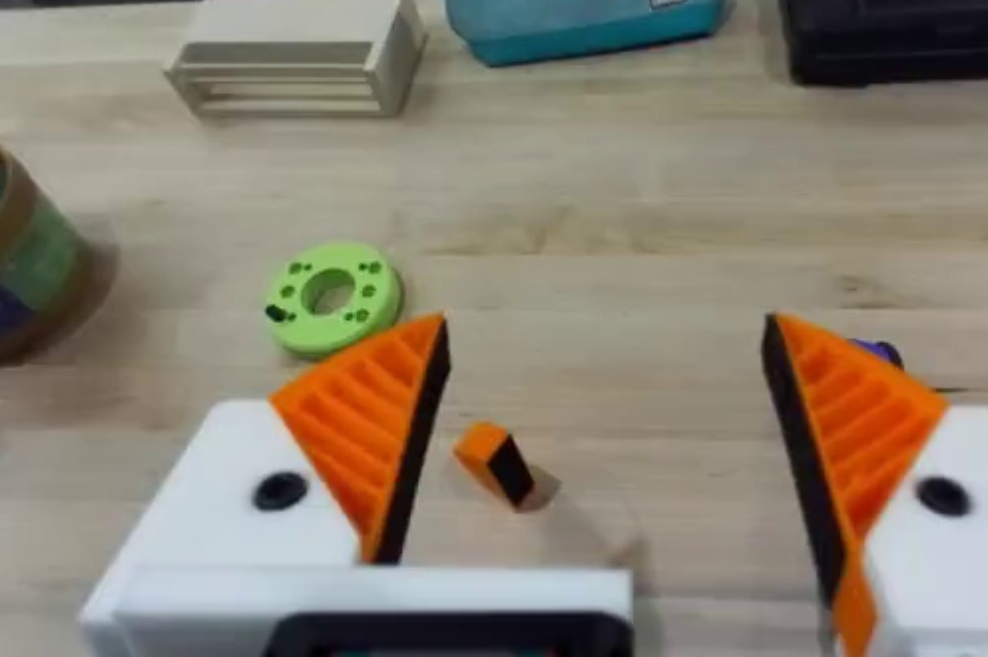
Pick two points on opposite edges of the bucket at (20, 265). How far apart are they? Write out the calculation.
Actual size ~ 13.3 cm
Edges: (18, 162), (18, 353)
Size in the image = 353 - 162 = 191 px
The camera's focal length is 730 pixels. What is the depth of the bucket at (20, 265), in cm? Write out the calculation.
Depth = focal length * actual size / size in the image = 730 * 13.3 / 191 = 50.8 cm
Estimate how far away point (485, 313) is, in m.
0.498
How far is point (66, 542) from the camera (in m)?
0.437
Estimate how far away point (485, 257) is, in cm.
52.4
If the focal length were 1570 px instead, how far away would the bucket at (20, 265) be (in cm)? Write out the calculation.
Depth = focal length * actual size / size in the image = 1570 * 13.3 / 191 = 109.3 cm
